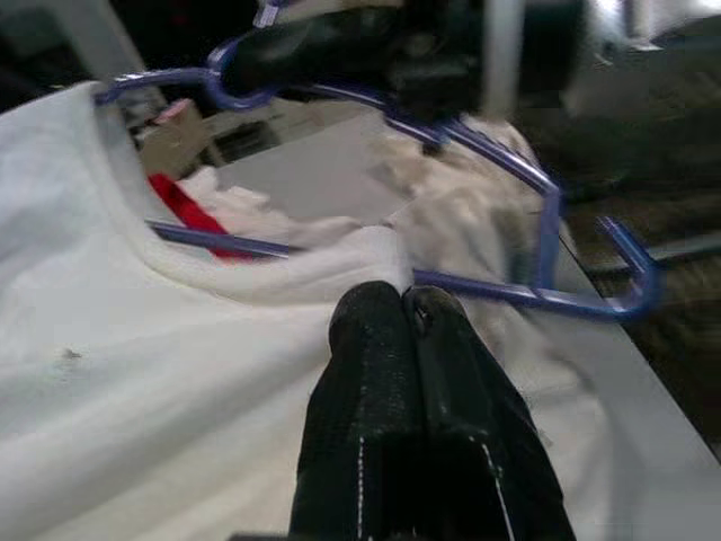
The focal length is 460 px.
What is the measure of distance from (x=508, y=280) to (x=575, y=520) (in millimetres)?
133

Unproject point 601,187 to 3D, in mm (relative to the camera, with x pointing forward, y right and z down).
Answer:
(856, 465, -157)

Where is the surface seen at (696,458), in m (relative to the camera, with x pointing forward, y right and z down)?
(0.154, 0.117, 0.065)

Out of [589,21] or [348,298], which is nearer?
[348,298]

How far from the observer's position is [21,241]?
16.8 centimetres

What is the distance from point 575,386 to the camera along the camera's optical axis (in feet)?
0.589

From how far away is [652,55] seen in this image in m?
0.163

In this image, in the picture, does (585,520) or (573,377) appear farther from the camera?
(573,377)

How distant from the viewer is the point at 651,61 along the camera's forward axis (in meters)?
0.165

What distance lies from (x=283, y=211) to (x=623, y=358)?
0.333m

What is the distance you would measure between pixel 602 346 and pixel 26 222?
0.794 ft

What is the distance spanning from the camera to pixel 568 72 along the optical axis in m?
0.172

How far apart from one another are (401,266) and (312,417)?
0.175 ft

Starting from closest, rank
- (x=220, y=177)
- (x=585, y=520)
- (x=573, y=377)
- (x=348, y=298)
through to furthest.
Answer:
(x=348, y=298) → (x=585, y=520) → (x=573, y=377) → (x=220, y=177)

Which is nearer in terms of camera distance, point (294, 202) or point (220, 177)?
point (294, 202)

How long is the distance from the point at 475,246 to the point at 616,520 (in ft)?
0.510

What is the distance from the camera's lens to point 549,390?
0.594ft

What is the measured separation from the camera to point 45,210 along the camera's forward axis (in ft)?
0.574

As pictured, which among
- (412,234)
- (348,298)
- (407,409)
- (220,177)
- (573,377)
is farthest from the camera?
(220,177)

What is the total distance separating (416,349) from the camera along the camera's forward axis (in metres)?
0.074

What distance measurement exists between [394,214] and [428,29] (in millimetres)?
172

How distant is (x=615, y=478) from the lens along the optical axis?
0.496 feet

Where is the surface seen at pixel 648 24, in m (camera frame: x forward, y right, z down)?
(0.157, 0.103, -0.087)
